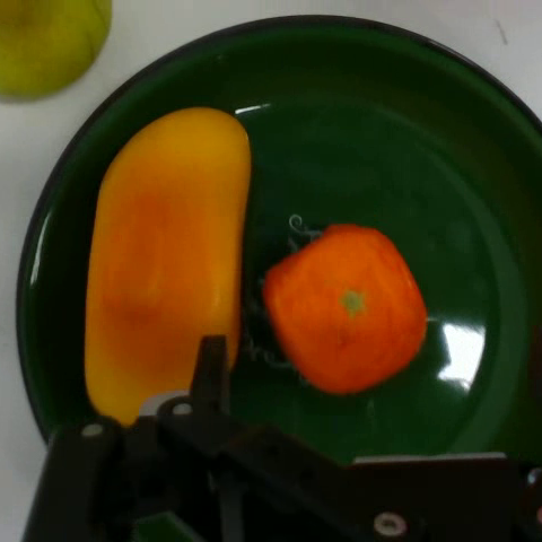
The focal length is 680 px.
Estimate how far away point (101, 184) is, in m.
0.264
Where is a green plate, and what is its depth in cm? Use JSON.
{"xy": [468, 147], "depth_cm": 28.0}
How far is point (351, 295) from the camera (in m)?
0.236
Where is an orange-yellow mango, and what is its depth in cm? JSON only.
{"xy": [166, 253], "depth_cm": 24.2}
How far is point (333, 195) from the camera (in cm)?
28.6
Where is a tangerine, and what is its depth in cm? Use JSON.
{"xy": [347, 306], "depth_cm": 23.6}
